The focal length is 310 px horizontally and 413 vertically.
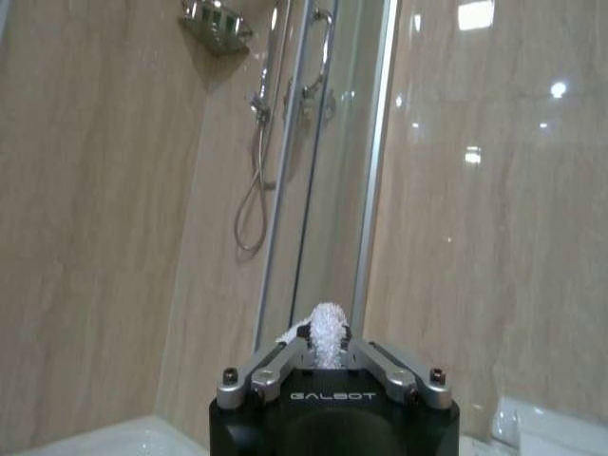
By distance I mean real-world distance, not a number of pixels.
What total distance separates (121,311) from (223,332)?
38.8 cm

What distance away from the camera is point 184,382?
124.5cm

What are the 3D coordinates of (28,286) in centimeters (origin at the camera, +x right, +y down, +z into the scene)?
(-84.0, 12.2, 91.1)

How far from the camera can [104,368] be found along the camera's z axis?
44.04 inches

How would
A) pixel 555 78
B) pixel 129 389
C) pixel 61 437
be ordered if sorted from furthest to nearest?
1. pixel 129 389
2. pixel 61 437
3. pixel 555 78

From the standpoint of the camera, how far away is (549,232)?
2.605 ft

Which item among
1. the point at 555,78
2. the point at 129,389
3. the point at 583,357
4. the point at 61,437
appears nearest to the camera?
the point at 583,357

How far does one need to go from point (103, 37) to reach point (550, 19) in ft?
4.499

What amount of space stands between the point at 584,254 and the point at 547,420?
1.184 feet

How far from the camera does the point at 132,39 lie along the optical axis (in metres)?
1.116

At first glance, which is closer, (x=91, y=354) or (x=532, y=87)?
(x=532, y=87)

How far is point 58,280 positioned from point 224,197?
23.56 inches

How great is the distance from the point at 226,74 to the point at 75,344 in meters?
0.983

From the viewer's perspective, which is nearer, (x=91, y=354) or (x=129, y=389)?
(x=91, y=354)

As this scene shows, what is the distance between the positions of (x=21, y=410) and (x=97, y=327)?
0.825ft

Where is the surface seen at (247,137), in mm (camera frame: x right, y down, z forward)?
(-260, -298, 1294)

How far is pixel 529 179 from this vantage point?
2.718 feet

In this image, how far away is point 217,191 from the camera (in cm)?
132.5

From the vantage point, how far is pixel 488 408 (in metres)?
0.787

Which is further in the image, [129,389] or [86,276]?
[129,389]

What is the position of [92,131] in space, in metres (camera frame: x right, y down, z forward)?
(-0.731, -0.253, 1.029)

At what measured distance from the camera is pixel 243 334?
115.9cm

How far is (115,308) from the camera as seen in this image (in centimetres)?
114.1
